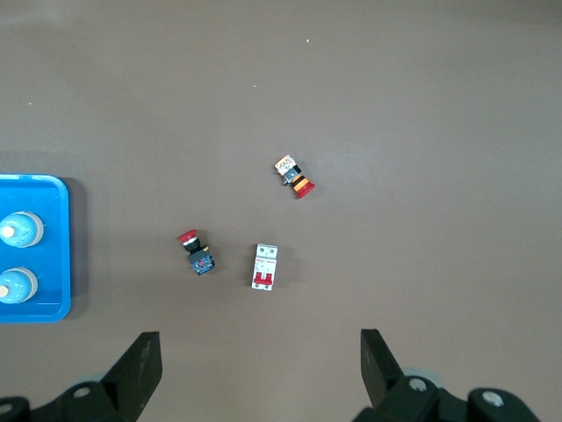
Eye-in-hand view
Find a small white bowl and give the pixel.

Can't see any small white bowl

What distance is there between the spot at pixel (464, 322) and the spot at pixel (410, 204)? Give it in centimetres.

About 25.9 centimeters

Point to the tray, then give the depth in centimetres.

(53, 264), 62.1 centimeters

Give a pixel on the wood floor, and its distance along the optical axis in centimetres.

Wood floor not visible

